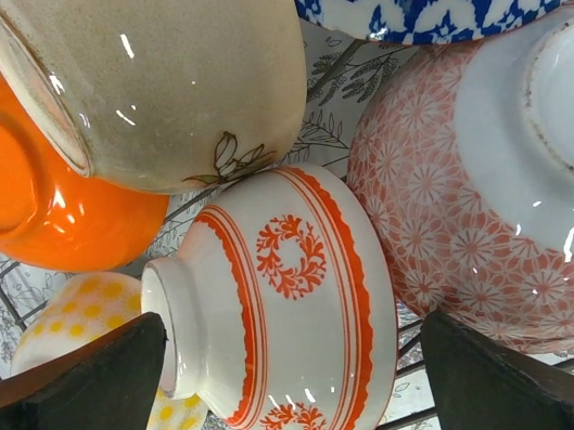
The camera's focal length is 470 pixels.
Scanning the photo from its right edge to its left, does the centre come before or after the pink patterned bowl at (x=541, y=165)?
after
After a horizontal flip (left swapped with right), which half of the image would the orange bowl at (x=62, y=221) be in, left or right?
right
Which side of the photo is the pink patterned bowl at (x=541, y=165) on, left or right?
right
